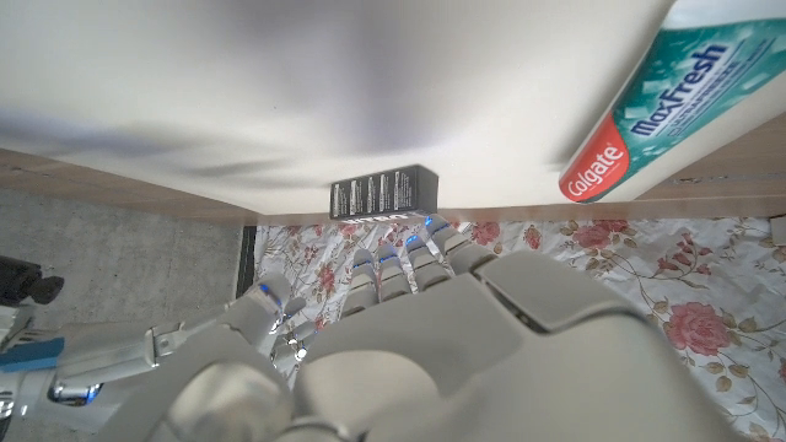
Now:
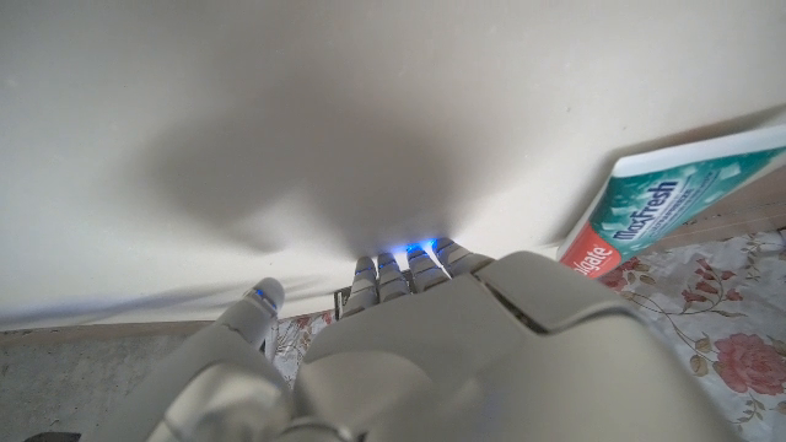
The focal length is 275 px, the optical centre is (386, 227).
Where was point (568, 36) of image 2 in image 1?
out of view
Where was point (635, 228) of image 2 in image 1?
[658, 119]
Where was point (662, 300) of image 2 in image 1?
[638, 263]
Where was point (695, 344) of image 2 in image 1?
[654, 305]
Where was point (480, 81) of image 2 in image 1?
out of view
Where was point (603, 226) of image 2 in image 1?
[626, 113]
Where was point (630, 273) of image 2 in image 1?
[616, 234]
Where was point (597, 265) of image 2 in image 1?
[601, 175]
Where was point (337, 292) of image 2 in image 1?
[334, 185]
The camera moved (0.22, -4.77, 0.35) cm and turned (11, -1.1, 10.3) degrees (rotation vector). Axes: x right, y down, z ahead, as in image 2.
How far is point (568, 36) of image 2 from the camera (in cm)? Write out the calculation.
In image 1: out of view, so can't triangulate
Estimated depth: about 5.4 cm
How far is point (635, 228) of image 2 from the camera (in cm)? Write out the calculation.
In image 1: (658, 119)
Lens distortion: small, but non-square pixels can throw off triangulation
Estimated depth: about 14.2 cm
